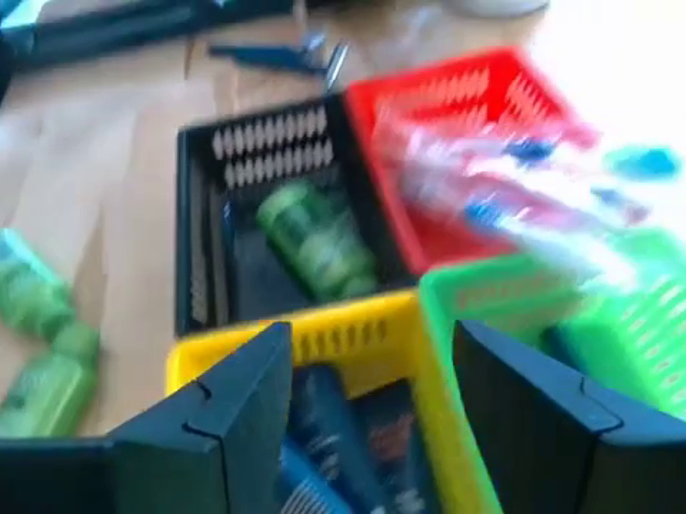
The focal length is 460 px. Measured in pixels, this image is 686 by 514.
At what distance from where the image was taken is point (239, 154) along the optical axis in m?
0.308

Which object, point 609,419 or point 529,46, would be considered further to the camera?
point 529,46

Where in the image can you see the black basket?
[202, 214]

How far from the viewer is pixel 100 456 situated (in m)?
0.034

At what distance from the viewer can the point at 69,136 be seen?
0.398m

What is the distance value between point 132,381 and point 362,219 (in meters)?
0.160

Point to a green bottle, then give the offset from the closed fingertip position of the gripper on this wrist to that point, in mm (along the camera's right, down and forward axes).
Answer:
(316,237), offset (-24, -29, 155)

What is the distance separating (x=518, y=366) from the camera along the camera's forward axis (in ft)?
0.261

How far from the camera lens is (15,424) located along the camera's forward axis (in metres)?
0.219

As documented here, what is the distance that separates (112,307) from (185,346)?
0.114 m

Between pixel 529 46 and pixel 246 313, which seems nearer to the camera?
pixel 246 313

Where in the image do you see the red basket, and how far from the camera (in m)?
(443, 93), 0.308 m

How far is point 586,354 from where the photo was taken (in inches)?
9.04

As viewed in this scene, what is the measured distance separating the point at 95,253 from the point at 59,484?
1.043 ft

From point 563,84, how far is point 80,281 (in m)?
0.382

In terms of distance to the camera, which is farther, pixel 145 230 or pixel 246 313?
pixel 145 230

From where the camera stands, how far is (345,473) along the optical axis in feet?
0.589

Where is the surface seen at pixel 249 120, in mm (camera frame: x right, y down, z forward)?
(-60, -88, 297)

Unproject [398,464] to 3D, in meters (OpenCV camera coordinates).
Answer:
(0.023, 0.088, 0.195)

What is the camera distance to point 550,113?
0.266m
